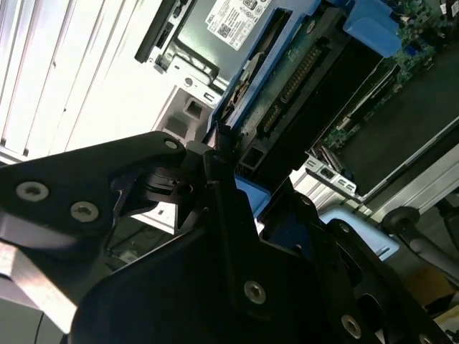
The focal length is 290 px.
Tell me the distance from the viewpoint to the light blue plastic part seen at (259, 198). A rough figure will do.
12cm
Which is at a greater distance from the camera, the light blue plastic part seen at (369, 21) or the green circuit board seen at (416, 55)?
the green circuit board
